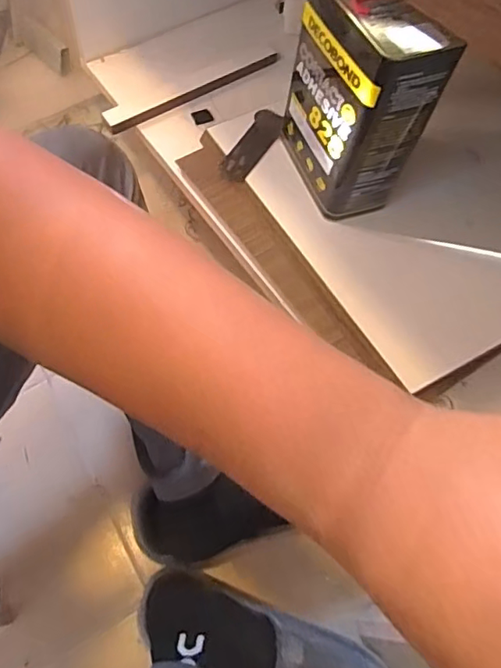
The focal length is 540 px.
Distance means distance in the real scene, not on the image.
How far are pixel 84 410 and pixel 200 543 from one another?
0.774ft

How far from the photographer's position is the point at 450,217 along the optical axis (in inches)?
28.11

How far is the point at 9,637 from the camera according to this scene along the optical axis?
25.34 inches

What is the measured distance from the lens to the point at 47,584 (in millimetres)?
670

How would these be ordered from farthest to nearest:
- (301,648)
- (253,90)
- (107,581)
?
(253,90) → (107,581) → (301,648)

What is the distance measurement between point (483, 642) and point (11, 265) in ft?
0.61

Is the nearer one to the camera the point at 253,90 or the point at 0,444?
the point at 0,444

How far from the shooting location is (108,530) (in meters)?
0.70

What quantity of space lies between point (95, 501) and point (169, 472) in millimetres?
156

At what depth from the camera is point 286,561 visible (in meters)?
0.70

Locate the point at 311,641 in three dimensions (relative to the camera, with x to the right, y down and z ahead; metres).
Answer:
(0.049, 0.303, 0.632)

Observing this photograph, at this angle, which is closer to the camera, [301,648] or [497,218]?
[301,648]

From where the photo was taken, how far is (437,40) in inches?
19.39

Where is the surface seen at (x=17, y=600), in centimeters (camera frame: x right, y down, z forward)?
(-28.3, 30.6, 65.7)

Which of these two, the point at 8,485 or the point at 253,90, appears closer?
the point at 8,485

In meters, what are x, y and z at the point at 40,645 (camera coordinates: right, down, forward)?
(-0.249, 0.345, 0.647)

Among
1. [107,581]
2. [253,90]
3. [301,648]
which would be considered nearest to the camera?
[301,648]

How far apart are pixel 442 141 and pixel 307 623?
0.61m

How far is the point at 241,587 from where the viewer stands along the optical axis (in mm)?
681

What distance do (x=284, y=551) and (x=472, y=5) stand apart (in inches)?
24.01

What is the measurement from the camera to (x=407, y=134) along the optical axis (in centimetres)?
58.4

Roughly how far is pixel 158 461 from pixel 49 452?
19.8cm

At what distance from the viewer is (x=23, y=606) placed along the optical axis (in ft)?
2.15
